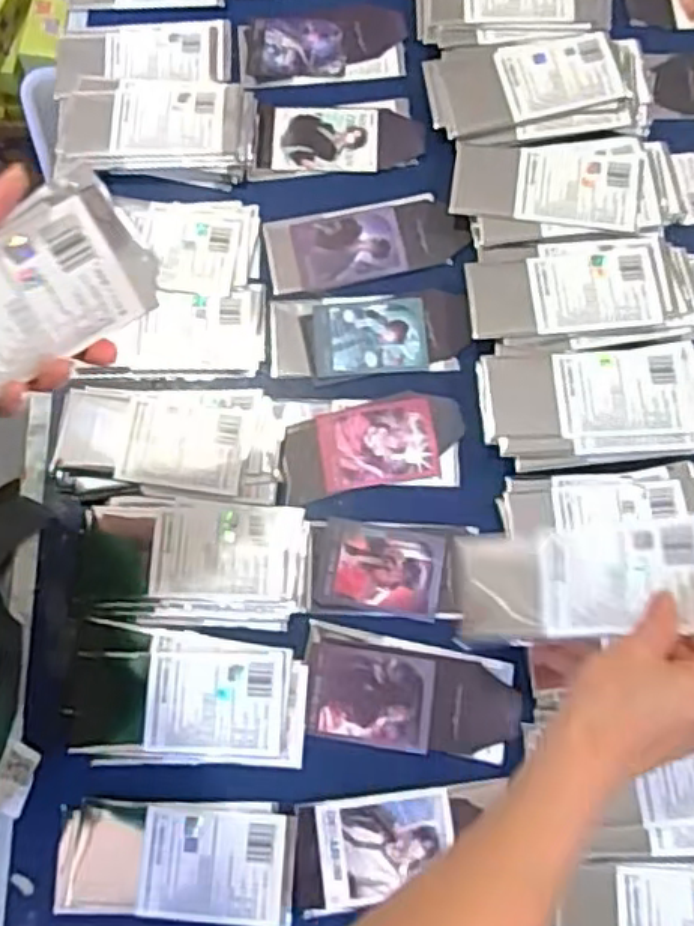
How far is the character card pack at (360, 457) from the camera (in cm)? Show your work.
Opposite edges: (279, 461), (462, 436)
Physical size ≈ 15.0 cm
Size in pixels = √((462 − 279)² + (461 − 436)²) = 185 px
Focal length ≈ 840 px
Distance = focal length × physical size / size in pixels = 840 × 15.0 / 185 = 68.1 cm
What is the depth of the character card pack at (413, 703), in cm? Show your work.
Opposite edges: (308, 678), (523, 719)
Physical size ≈ 16.2 cm
Size in pixels = √((523 − 308)² + (719 − 678)²) = 219 px
Distance = focal length × physical size / size in pixels = 840 × 16.2 / 219 = 62.1 cm
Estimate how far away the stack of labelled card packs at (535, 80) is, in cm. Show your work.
Opposite edges: (428, 100), (643, 80)
Physical size ≈ 19.6 cm
Size in pixels = √((643 − 428)² + (100 − 80)²) = 216 px
Distance = focal length × physical size / size in pixels = 840 × 19.6 / 216 = 76.2 cm
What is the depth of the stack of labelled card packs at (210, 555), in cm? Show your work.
Opposite edges: (85, 554), (310, 568)
Physical size ≈ 17.5 cm
Size in pixels = √((310 − 85)² + (568 − 554)²) = 225 px
Distance = focal length × physical size / size in pixels = 840 × 17.5 / 225 = 65.3 cm
